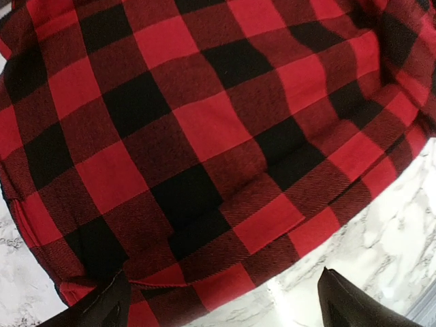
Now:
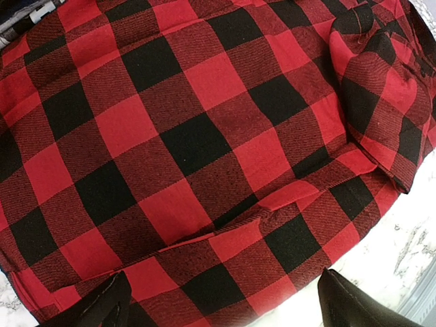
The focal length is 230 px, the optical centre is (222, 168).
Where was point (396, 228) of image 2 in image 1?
[427, 211]
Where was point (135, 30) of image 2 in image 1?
out of view
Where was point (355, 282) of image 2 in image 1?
[388, 258]
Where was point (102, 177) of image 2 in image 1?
[157, 96]
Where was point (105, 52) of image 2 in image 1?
out of view
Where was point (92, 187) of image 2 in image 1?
[143, 105]
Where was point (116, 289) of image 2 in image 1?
on the gripper
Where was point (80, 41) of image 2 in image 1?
out of view
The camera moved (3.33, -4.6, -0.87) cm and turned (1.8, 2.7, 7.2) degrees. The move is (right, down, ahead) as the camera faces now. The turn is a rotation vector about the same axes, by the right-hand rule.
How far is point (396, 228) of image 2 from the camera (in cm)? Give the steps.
In image 1: (427, 211)
Lens distortion: too large to triangulate
Estimated depth ≈ 22.0 cm
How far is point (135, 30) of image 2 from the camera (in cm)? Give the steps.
In image 1: out of view, so can't triangulate
Estimated depth ≈ 16.4 cm
